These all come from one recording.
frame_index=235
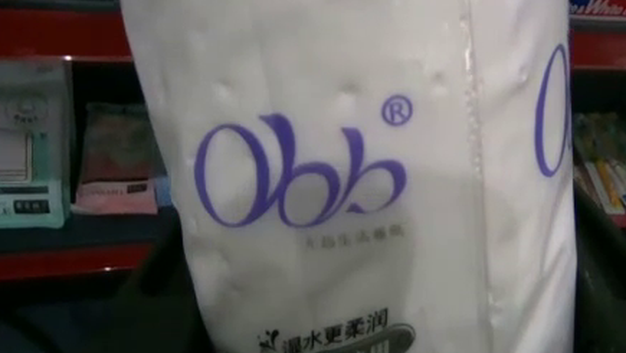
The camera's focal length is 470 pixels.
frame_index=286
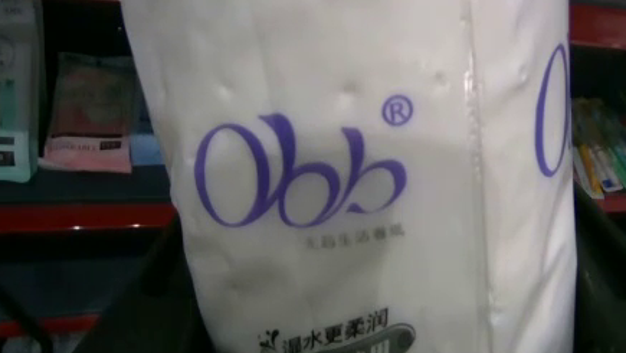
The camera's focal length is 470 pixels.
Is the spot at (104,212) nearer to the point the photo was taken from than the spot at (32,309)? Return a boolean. True
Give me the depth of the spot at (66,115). Relative to the camera, the spot at (66,115) sits at a depth of 0.707 meters.
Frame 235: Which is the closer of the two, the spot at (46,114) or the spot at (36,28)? Weighing the spot at (46,114) against the spot at (36,28) for camera distance, the nearer is the spot at (36,28).
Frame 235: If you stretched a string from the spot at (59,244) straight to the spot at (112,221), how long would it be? The real-world distance between the spot at (59,244) and the spot at (112,221) is approximately 0.078 meters.
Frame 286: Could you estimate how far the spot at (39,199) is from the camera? The distance between the lens and the spot at (39,199) is 0.675 meters.
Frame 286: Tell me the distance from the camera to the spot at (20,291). Seen from the camera, the spot at (20,291) lies at a depth of 0.955 meters.
